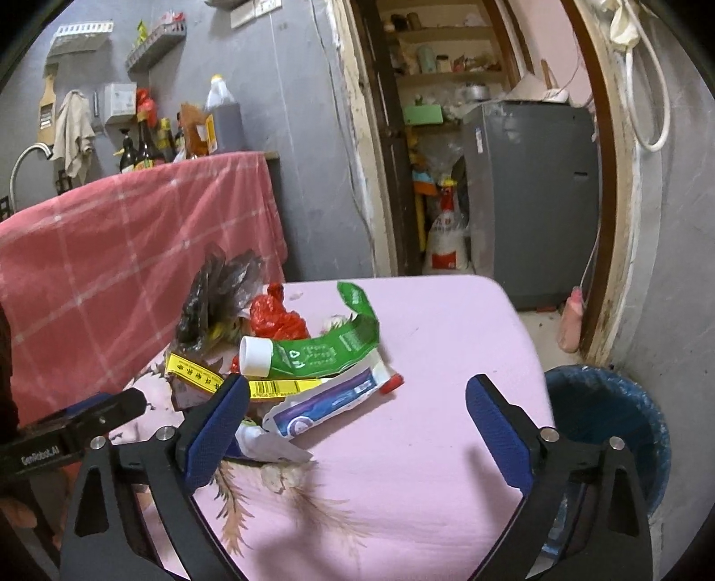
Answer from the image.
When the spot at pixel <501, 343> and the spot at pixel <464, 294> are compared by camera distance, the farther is the spot at pixel <464, 294>.
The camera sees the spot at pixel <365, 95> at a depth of 52 centimetres.
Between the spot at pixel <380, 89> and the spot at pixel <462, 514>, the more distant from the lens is the spot at pixel <380, 89>.
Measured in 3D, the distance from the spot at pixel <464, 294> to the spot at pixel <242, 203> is 44 centimetres.
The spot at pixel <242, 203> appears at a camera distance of 50 centimetres.
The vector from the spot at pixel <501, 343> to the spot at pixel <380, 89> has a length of 137 centimetres.
